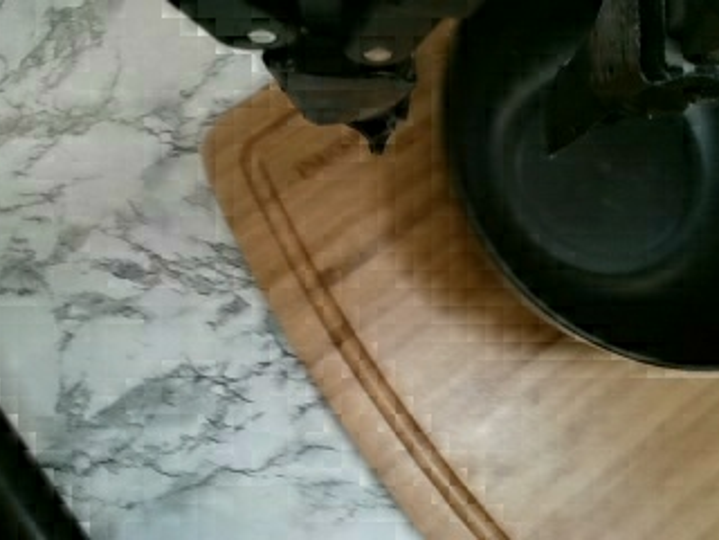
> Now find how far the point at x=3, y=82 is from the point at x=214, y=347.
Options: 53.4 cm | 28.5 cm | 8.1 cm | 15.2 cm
15.2 cm
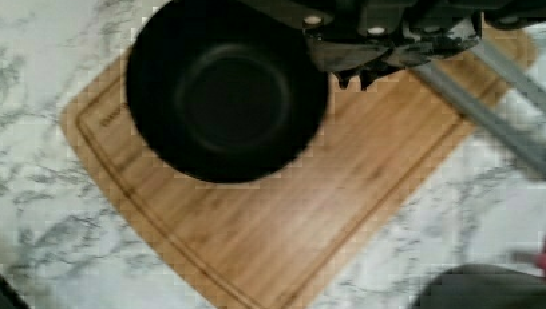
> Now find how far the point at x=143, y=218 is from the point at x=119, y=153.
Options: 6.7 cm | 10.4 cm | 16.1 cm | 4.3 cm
6.7 cm
